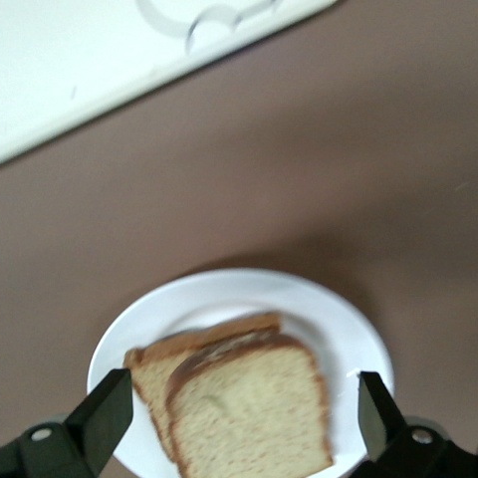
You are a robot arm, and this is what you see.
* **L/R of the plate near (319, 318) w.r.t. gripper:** Right
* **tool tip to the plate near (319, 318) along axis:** 107 millimeters
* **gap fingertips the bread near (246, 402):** 109 millimeters
